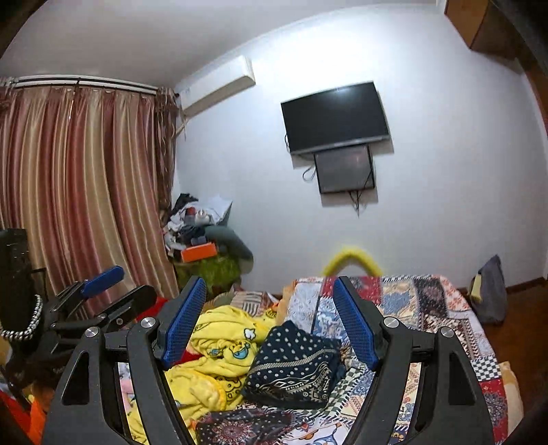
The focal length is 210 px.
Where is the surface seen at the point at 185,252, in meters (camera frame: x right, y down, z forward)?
(-0.590, 0.191, 1.443)

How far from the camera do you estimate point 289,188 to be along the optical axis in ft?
5.135

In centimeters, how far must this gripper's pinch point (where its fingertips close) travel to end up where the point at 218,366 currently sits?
49.5

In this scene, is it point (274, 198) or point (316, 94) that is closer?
point (316, 94)

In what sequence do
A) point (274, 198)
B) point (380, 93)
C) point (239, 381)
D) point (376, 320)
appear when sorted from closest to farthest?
point (376, 320)
point (239, 381)
point (380, 93)
point (274, 198)

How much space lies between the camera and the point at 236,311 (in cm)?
78.6

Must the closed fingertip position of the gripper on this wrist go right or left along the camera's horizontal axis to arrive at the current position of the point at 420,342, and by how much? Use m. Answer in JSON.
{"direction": "right", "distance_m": 0.071}

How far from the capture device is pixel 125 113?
4.709ft

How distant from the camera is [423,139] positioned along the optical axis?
1025 mm

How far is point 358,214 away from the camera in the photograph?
1364 millimetres

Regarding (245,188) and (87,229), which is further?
(245,188)

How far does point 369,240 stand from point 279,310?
962 mm

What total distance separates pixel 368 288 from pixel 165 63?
2341 mm

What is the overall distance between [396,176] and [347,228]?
0.508 meters

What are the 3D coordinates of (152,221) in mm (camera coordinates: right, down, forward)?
(-993, -39, 1645)

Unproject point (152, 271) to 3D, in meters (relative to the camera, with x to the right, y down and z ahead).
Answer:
(-0.957, 0.383, 1.548)

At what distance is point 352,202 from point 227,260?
1.090 m

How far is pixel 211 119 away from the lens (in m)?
1.784

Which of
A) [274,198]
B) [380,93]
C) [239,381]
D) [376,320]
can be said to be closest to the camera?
[376,320]

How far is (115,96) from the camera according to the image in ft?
4.286

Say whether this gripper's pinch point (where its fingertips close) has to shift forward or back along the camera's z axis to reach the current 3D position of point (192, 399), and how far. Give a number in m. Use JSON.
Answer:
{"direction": "forward", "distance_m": 0.230}

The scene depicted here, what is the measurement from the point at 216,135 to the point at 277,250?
3.856 feet

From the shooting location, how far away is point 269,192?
165.1cm

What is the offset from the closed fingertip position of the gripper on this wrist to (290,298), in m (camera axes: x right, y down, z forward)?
(0.083, 0.224, 0.595)

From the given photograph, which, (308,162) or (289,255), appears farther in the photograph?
(289,255)

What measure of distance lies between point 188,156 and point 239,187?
0.740m

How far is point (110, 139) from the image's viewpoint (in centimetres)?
135.5
